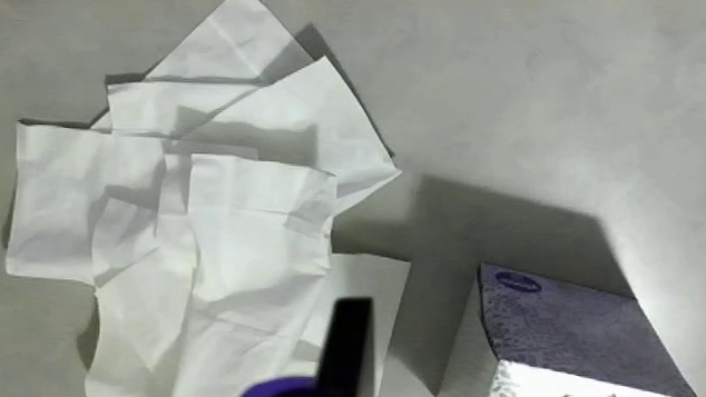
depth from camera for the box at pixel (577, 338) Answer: 17.6 inches
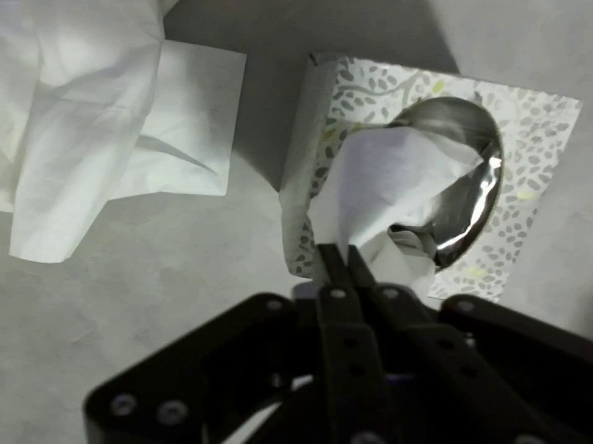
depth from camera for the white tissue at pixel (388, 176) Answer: 6.8 inches
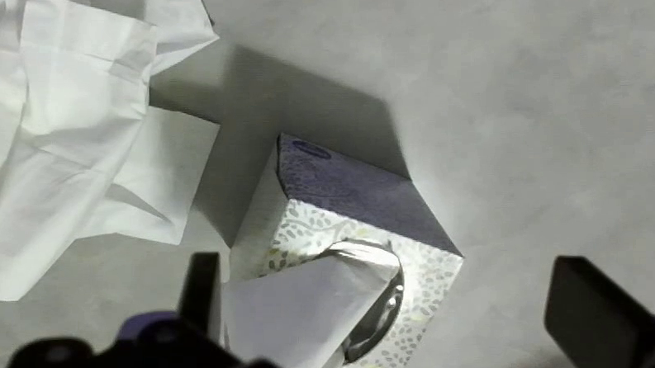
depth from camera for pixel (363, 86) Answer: 17.7 inches
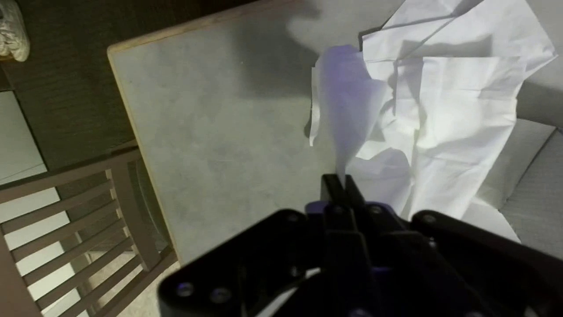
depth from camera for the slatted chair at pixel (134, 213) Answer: 36.5 inches
